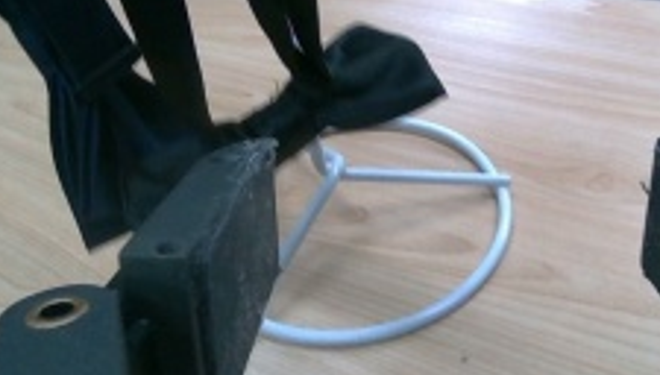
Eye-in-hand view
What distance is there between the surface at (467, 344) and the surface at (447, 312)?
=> From the surface at (467, 344) to the surface at (447, 312) it is 0.014 meters.
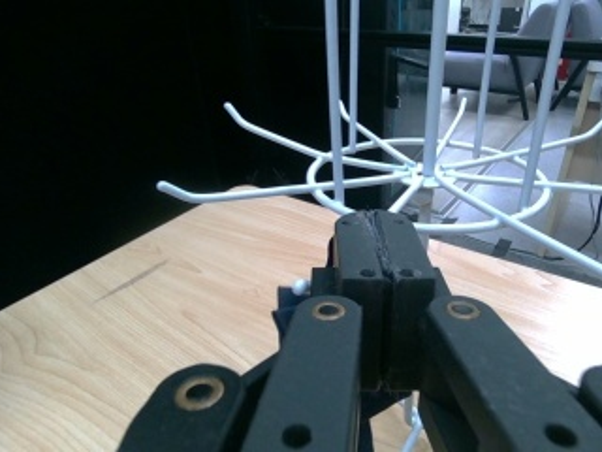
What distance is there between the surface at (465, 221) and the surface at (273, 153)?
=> From the surface at (465, 221) to the surface at (273, 153) it is 0.889 meters.
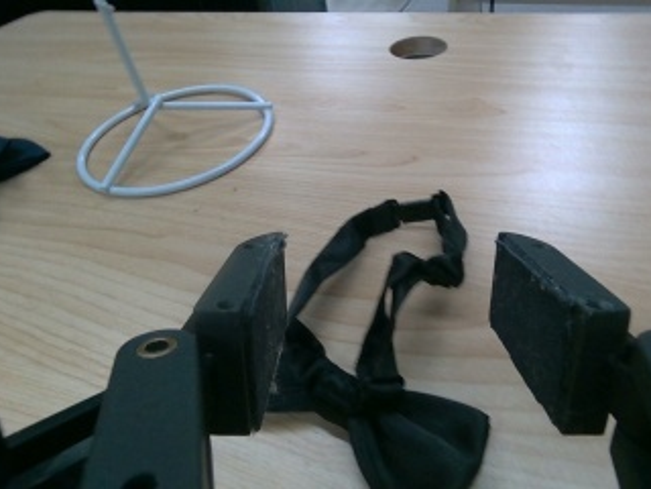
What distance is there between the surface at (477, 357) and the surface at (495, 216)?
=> From the surface at (477, 357) to the surface at (495, 216) it is 0.083 meters.
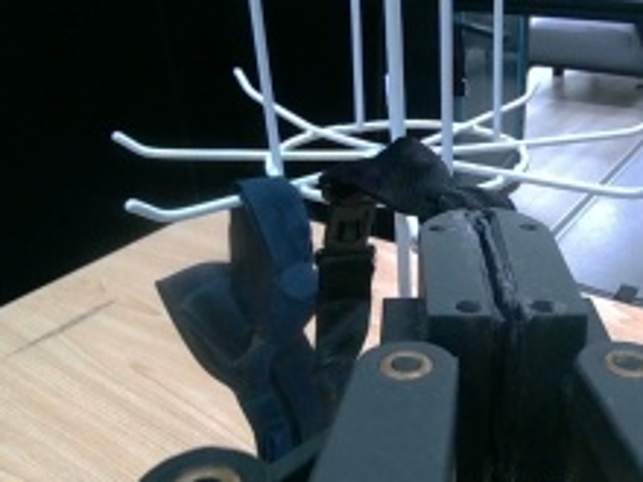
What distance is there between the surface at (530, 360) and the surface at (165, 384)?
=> From the surface at (530, 360) to the surface at (165, 384) it is 0.414 meters.
